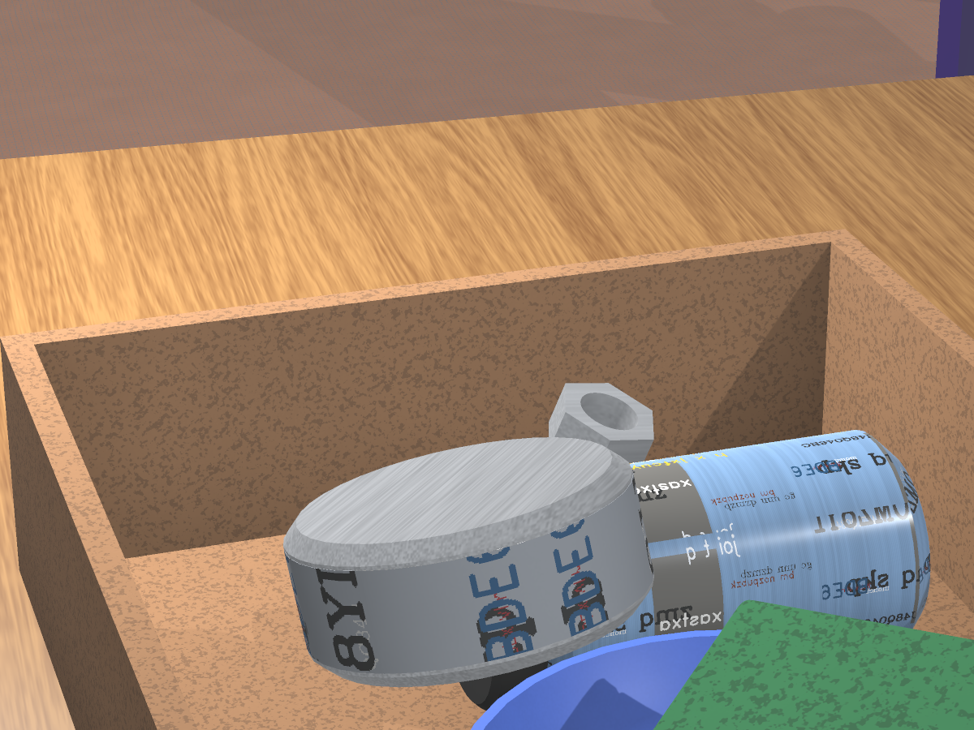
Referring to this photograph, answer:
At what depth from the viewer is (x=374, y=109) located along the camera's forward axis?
3.190 metres

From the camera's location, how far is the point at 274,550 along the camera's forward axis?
0.847 metres

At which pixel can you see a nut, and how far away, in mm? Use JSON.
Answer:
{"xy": [604, 419], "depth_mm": 797}

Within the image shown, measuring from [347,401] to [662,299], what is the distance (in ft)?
0.329

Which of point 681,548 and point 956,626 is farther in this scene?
point 956,626

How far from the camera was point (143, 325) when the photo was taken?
819 millimetres

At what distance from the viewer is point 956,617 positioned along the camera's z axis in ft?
2.653

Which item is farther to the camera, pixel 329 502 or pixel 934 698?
pixel 329 502

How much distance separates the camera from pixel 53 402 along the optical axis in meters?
0.772

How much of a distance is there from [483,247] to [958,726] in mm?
466

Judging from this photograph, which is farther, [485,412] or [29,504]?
[485,412]

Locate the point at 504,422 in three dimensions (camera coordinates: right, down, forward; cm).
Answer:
(0.5, 1.7, 86.4)

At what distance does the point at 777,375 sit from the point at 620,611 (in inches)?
9.36

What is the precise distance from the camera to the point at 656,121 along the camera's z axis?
47.28 inches

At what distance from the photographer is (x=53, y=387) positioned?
0.815 m

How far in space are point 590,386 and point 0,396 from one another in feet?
0.827

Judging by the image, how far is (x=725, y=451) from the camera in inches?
30.35

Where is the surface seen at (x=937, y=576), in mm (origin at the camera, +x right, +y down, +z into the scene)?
(130, 61, 831)
